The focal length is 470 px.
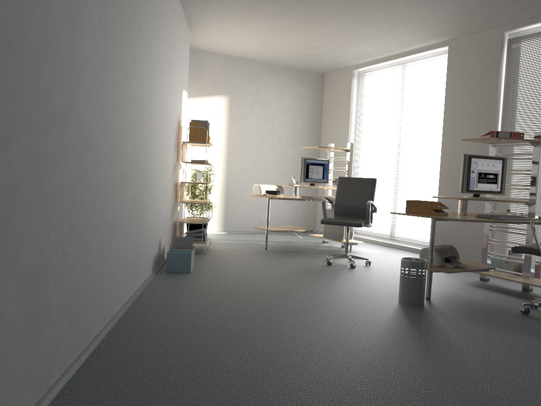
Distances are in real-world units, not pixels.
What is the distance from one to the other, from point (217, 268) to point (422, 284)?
2.14 meters

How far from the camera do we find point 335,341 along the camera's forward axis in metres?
2.90

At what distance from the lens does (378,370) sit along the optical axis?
97.7 inches

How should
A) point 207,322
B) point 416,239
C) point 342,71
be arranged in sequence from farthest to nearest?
point 342,71 → point 416,239 → point 207,322

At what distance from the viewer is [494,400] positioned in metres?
2.20

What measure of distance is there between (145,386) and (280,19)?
4987 millimetres

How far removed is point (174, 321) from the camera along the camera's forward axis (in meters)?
3.13

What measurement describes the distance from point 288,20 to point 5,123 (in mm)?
5002

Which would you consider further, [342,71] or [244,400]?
[342,71]

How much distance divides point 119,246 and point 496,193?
359cm

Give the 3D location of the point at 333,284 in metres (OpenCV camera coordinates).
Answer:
(0.60, 0.78, 4.50)

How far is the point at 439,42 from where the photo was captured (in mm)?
6525

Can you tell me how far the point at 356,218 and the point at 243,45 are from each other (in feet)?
10.9

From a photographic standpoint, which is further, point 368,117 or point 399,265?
point 368,117

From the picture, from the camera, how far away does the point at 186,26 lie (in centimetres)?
621

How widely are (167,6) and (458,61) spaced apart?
394 centimetres

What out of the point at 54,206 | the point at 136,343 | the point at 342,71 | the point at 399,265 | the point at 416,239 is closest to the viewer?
the point at 54,206

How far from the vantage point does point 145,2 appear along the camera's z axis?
11.8ft

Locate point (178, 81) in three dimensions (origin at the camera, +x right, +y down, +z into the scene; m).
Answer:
(-1.11, -1.48, 5.69)

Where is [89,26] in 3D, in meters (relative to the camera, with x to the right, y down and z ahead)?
(-0.90, -0.88, 2.33)

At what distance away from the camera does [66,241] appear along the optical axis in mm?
2156

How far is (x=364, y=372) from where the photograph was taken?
2.44 m

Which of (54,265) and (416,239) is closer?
(54,265)
